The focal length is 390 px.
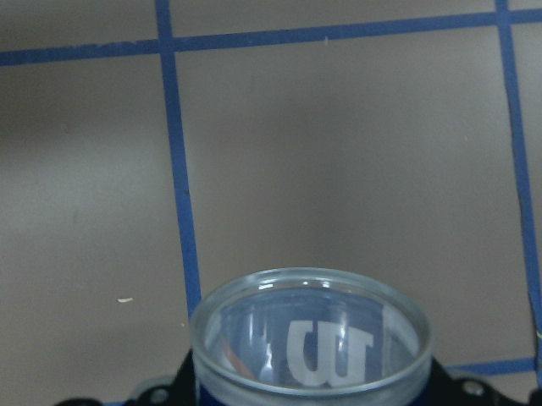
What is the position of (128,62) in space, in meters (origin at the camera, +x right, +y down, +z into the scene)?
(-0.098, -0.097, 0.267)

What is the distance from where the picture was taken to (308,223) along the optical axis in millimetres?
272

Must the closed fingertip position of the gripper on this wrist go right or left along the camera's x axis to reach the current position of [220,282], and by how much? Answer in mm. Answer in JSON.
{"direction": "left", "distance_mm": 47}

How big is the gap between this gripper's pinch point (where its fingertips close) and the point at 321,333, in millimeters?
9

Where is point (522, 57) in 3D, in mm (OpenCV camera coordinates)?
(180, -105, 281)

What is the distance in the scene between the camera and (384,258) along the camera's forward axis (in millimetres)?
275

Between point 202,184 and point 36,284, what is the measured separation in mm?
130

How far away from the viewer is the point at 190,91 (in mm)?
269

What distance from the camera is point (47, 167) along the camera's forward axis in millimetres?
264

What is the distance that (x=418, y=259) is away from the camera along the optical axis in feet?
0.905

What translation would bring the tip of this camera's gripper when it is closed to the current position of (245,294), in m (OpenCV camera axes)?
(-0.023, -0.021, 0.001)

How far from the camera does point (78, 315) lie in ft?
0.867

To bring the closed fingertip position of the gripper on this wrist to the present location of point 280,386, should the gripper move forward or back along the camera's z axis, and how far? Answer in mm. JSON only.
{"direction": "back", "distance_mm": 48}

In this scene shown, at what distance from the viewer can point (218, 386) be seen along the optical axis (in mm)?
109

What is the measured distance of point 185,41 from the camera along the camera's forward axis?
0.882ft

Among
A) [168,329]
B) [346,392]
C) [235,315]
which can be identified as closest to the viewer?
[346,392]

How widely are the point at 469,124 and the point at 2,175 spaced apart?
1.062ft

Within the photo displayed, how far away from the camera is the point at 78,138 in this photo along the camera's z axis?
265 mm

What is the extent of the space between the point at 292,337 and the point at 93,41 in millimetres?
235

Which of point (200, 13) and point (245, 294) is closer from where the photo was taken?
point (245, 294)

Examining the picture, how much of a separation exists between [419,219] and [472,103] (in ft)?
0.298

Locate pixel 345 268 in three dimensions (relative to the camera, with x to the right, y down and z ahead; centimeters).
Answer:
(5.1, 4.5, 27.3)

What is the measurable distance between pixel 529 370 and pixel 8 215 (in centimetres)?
37.9

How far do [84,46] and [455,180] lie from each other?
272 millimetres

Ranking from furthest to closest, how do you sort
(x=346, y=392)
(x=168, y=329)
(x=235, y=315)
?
1. (x=168, y=329)
2. (x=235, y=315)
3. (x=346, y=392)

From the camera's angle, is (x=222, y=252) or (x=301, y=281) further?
(x=222, y=252)

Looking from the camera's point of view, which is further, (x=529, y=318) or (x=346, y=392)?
(x=529, y=318)
